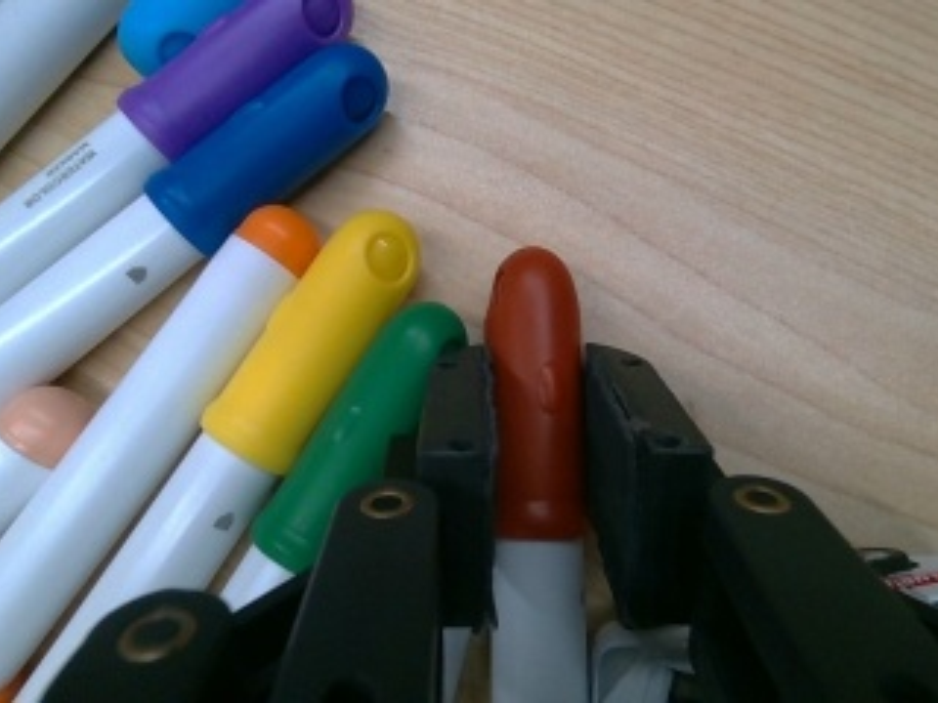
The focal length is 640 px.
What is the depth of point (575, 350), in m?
0.089
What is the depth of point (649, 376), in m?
0.084
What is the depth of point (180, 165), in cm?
10.9
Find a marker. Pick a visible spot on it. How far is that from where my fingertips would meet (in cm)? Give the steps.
Where the fingertips would meet: at (529, 388), depth ≈ 11.2 cm
Marker: at (315, 112), depth ≈ 11.2 cm
Ahead = object depth - fingertip depth = 11.2 - 11.2 = 0.0 cm
Right of the fingertips ≈ -3.8 cm
Down from the fingertips ≈ -4.8 cm
Total distance = √(ahead² + right² + down²) = √(0.0² + (-3.8)² + (-4.8)²) = 6.1 cm
